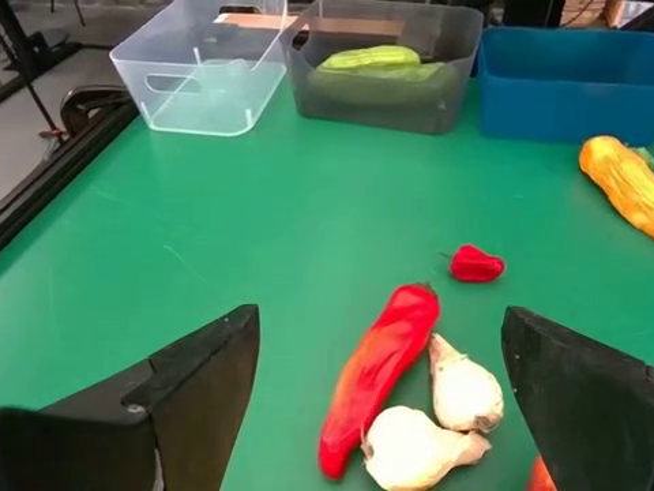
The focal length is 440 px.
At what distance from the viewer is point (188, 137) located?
0.481 m

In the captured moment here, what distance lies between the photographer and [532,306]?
0.306 m

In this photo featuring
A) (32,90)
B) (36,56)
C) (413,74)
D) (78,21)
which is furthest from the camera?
(78,21)

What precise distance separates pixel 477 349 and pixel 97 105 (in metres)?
0.474

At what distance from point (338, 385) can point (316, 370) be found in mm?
34

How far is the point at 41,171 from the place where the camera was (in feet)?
1.395

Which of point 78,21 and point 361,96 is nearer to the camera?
point 361,96

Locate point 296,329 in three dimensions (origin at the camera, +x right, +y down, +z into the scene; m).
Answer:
(-0.021, 0.058, 0.305)

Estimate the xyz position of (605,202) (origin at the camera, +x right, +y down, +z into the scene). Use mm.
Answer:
(244, -38, 377)

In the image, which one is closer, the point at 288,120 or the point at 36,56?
the point at 288,120

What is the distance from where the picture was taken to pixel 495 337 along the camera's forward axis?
0.291 m

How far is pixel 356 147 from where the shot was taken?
1.481 ft

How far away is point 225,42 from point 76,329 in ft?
1.430

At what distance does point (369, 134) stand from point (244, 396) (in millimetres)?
406

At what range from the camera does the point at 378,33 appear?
1.790 ft

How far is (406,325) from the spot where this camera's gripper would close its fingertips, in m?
0.161

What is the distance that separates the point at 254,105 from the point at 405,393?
34.2cm

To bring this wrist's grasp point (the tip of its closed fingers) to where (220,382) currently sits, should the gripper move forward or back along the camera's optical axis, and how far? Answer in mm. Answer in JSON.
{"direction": "back", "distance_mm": 29}

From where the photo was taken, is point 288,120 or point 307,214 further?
point 288,120

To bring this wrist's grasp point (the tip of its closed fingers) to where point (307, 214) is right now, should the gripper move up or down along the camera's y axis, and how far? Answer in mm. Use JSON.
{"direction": "up", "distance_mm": 47}

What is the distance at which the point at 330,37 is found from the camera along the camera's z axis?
54.7cm

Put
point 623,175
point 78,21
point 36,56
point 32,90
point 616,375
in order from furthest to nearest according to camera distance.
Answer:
point 78,21 > point 36,56 > point 32,90 > point 623,175 > point 616,375

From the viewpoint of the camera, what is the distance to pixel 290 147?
0.457 meters

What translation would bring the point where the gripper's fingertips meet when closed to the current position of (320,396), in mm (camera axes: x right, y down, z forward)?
(-17, 72, 161)

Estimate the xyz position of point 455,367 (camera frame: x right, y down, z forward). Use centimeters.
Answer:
(7.2, 6.8, 24.4)

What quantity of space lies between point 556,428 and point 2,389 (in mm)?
330

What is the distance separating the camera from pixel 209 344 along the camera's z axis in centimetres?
8.2
